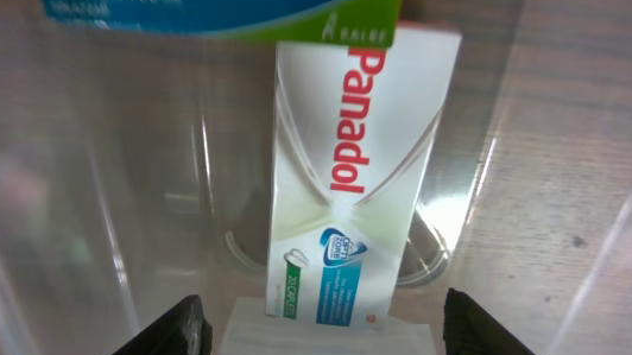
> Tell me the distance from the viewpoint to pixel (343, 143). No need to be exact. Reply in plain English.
Its depth is about 5in.
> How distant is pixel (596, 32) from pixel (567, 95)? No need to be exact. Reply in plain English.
Around 1in, point to point.
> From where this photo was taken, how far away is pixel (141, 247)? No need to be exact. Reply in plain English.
The camera is 7in from pixel (141, 247).
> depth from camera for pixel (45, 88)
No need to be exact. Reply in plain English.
About 6in from the camera.
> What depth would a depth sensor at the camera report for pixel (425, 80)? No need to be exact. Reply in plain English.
Depth: 4in.
